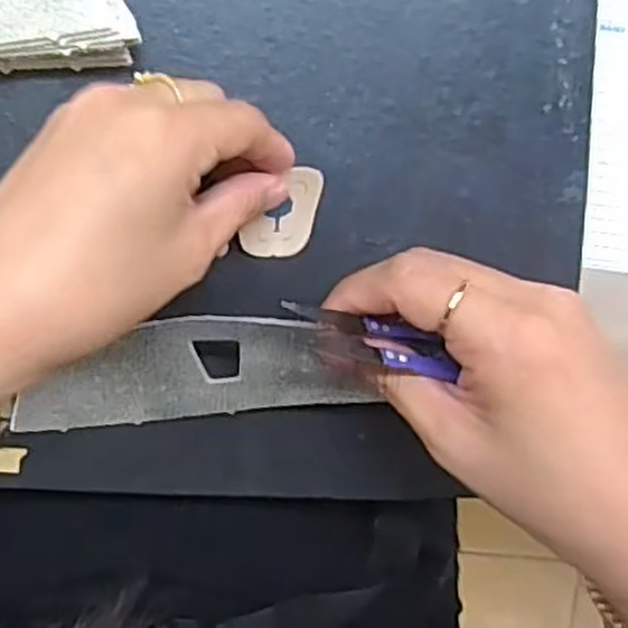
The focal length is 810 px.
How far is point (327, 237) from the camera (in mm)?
325

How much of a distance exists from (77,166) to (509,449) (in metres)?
0.156

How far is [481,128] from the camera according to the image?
1.071 feet

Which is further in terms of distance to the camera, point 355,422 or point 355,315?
point 355,422

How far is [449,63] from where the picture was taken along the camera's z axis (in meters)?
0.319

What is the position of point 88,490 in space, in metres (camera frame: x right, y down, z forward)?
(-0.091, 0.071, 0.326)

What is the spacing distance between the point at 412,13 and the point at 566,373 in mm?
149

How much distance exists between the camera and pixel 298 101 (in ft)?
1.024

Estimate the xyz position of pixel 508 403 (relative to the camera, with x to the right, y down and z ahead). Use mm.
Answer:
(57, 26, 256)

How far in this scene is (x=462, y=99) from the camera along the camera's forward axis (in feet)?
1.061

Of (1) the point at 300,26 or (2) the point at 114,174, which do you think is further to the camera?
(1) the point at 300,26

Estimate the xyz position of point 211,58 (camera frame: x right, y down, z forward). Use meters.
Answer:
(-0.039, -0.098, 0.301)

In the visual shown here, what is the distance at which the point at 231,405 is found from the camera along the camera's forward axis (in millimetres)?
320

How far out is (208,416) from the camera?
325 mm

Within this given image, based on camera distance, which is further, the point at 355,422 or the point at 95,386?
the point at 355,422

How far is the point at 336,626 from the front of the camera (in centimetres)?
37.4

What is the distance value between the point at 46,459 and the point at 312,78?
18.4 cm

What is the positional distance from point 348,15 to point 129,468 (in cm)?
20.0

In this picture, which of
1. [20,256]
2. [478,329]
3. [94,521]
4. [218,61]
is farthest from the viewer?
[94,521]

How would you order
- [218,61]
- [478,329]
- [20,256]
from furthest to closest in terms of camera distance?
[218,61], [478,329], [20,256]

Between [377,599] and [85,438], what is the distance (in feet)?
0.508

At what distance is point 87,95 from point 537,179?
0.615ft

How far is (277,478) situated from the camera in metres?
0.339
